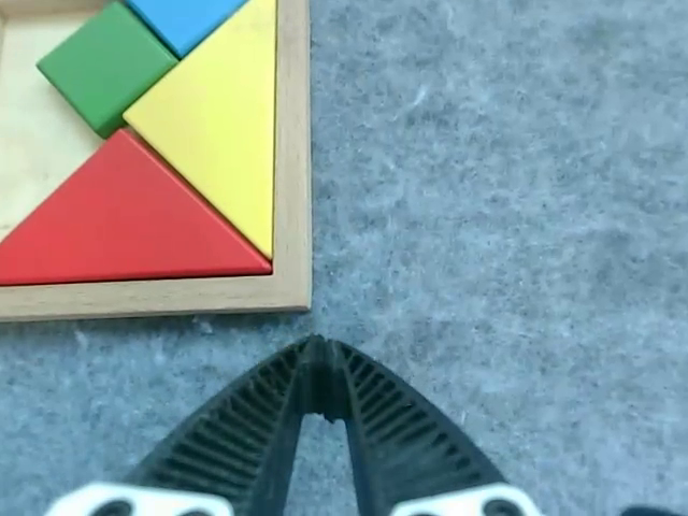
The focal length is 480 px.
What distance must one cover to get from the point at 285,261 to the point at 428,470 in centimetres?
7.2

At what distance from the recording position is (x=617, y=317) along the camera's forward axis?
13.7 cm

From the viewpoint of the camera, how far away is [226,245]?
13.9 cm

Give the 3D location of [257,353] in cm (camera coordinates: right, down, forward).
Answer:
(-2.9, 2.7, 14.0)

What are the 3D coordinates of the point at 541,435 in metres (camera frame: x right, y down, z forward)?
(0.050, 0.048, 0.131)

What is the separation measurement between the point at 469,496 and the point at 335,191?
9.6 centimetres

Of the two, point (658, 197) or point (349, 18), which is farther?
point (349, 18)

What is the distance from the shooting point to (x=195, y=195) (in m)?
0.143

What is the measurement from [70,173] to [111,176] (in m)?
0.019

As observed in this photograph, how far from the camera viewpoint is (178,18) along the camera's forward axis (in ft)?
0.515

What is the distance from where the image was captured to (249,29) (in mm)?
155

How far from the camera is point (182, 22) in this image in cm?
15.7

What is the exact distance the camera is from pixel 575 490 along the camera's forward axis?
12.8 cm

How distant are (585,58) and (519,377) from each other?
0.339 feet

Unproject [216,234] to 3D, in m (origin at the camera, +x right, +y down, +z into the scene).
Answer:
(-0.041, -0.007, 0.140)

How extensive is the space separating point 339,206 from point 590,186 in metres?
0.076

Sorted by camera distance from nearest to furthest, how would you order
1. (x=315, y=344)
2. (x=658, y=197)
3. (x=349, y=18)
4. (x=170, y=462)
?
(x=170, y=462), (x=315, y=344), (x=658, y=197), (x=349, y=18)

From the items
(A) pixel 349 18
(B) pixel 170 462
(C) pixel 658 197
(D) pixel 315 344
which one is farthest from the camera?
(A) pixel 349 18

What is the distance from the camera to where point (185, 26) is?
0.513 feet

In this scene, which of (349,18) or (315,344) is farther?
(349,18)

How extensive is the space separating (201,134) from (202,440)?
0.307 feet

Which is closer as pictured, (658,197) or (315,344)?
(315,344)

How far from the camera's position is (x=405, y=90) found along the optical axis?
157mm
